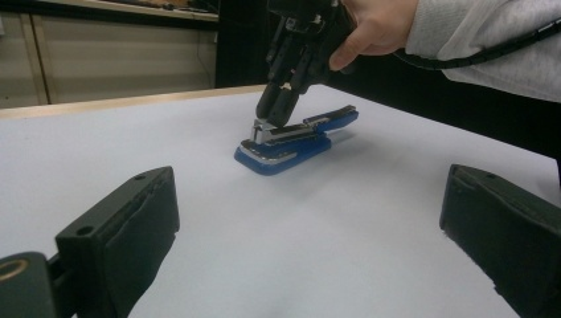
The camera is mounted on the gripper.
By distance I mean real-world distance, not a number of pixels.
**How far is the spot at (220, 237) to the spot at (25, 160)?**
Straight line: 189 mm.

**Is the spot at (515, 278) less than 100 mm away from where the picture was taken? Reply YES or NO.**
YES

**Work out how far the spot at (102, 65) is from the spot at (515, 278).**
About 1552 mm, straight-line.

